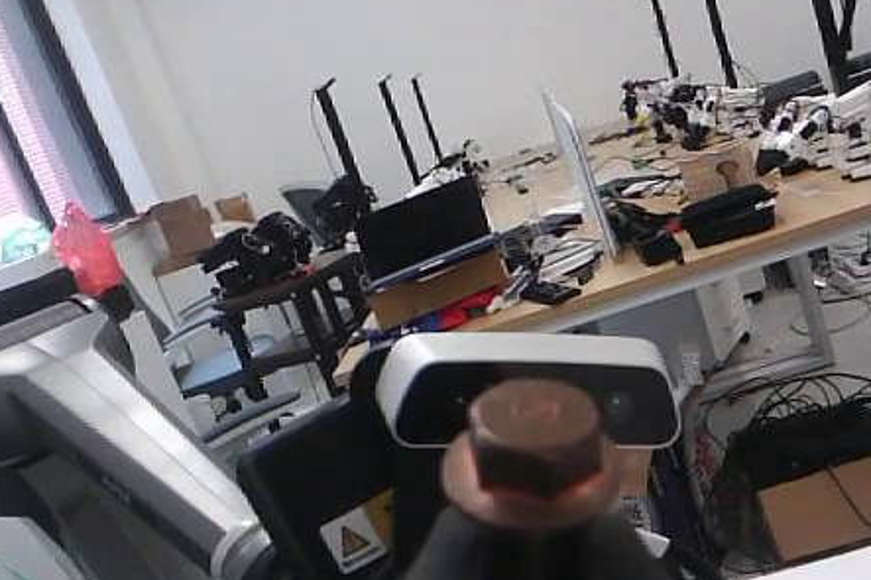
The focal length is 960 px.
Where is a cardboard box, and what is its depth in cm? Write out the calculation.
Location: (396, 305)
Opposite edges: (374, 314), (503, 265)
Size in pixels = √((503 − 374)² + (314 − 265)²) = 138 px
Physical size ≈ 28.2 cm
Distance = focal length × physical size / size in pixels = 960 × 28.2 / 138 = 196.2 cm
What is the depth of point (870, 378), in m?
2.791
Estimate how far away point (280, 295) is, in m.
2.572
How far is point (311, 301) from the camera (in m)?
2.633
